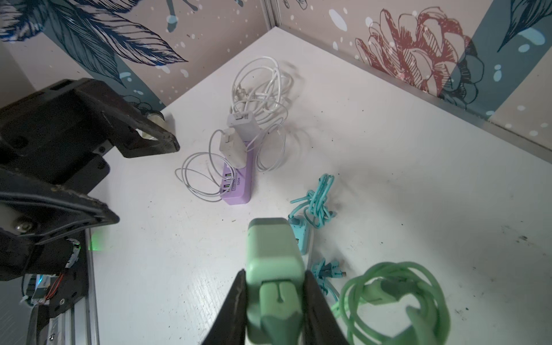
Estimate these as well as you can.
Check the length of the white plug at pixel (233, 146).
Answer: 69 mm.
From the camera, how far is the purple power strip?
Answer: 348 mm.
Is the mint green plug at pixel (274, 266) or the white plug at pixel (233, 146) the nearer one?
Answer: The mint green plug.
